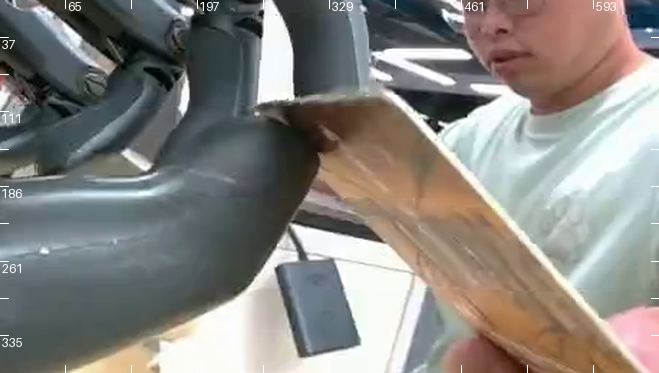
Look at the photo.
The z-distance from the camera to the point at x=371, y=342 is 56.5 centimeters.
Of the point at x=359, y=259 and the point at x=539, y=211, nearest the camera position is the point at x=359, y=259.
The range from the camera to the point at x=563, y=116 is 69.0 centimeters.
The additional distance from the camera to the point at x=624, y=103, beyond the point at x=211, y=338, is 16.1 centimeters.
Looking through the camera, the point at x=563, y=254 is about 64.1 centimeters away.
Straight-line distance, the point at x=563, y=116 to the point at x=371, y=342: 32.5 centimeters.
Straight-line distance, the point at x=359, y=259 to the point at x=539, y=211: 23.2 centimeters.
